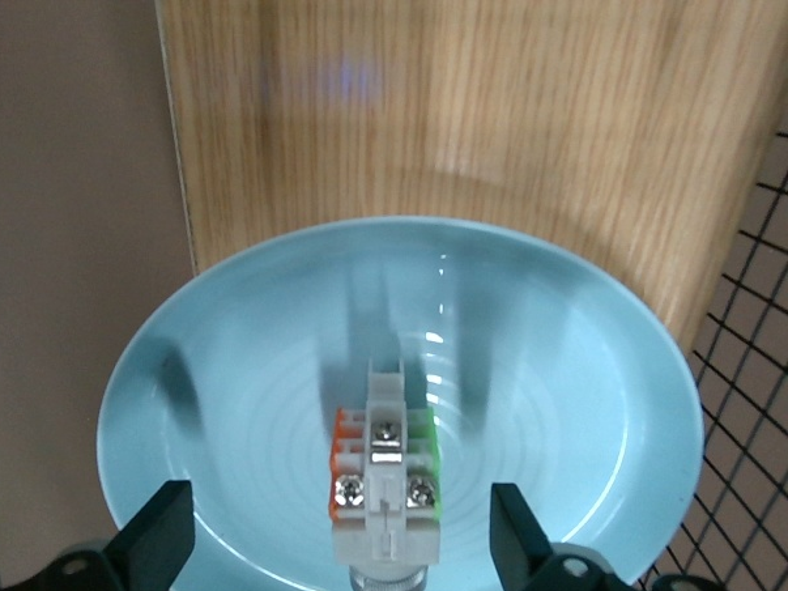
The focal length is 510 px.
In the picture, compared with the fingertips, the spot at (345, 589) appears lower.
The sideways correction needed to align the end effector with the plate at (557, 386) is 6.8 cm right.
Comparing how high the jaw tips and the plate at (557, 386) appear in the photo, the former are lower.
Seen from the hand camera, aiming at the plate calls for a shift up.
